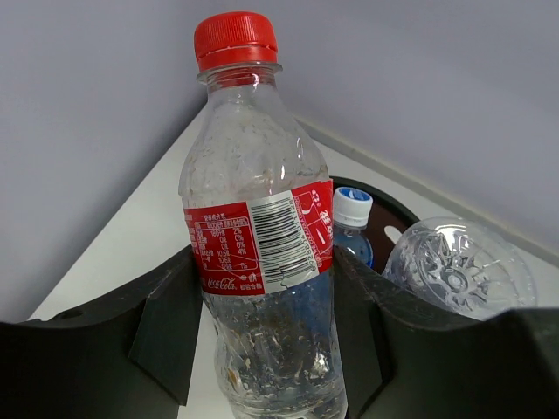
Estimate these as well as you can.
Report the depth value at point x=509, y=370. In cm, please. No need to be exact.
Answer:
around 4 cm
Point x=236, y=388 or the white-capped bottle at x=351, y=209: which one is nearer the camera?
Answer:
point x=236, y=388
What's the 3D distance the red-capped bottle at x=260, y=219 to the white-capped bottle at x=351, y=209, in cm? No need to be exact.
Answer:
around 16 cm
